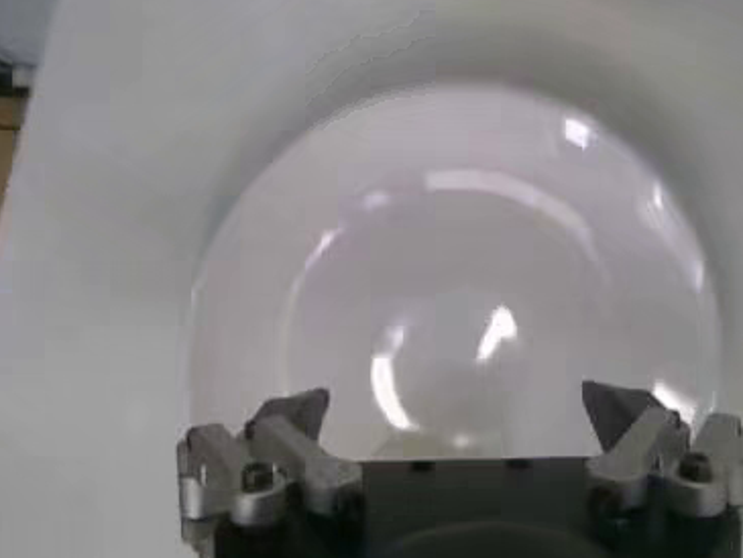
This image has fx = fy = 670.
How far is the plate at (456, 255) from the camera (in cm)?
39.4
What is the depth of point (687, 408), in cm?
41.9
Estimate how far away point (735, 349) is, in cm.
44.1
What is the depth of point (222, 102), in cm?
39.0
